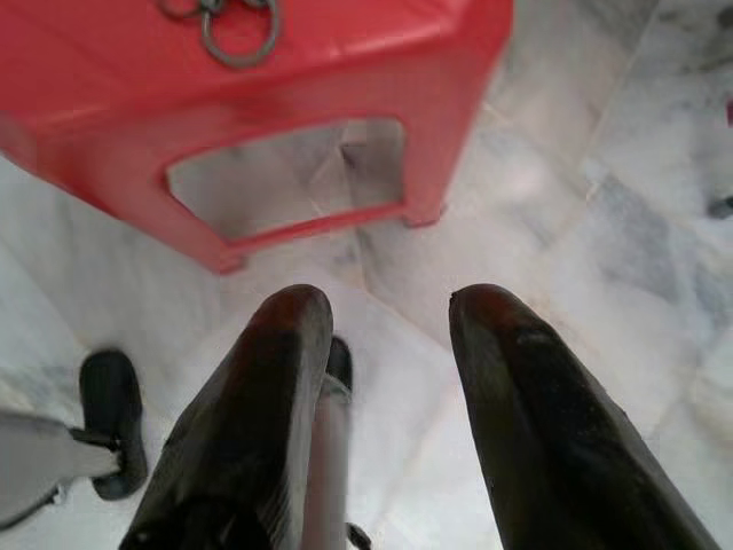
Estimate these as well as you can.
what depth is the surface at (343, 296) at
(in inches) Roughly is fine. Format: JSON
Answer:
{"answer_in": 25}
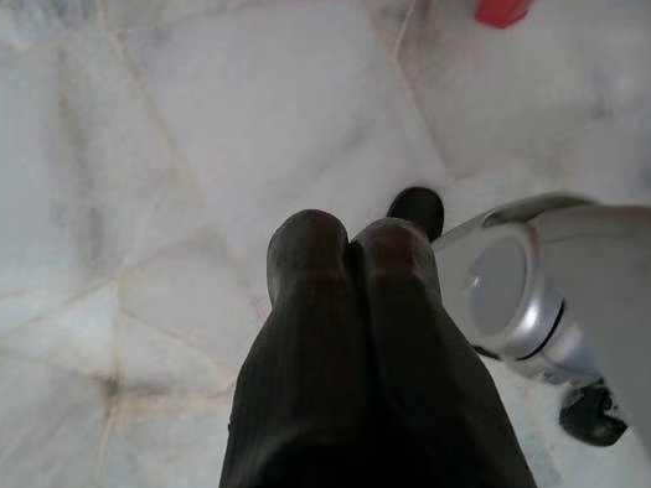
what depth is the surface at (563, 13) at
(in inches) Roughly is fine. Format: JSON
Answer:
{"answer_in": 24}
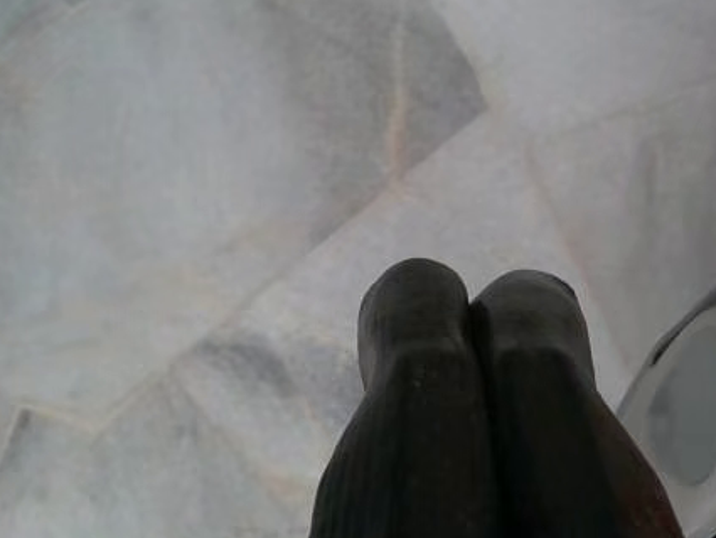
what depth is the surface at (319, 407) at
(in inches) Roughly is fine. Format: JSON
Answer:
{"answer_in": 23}
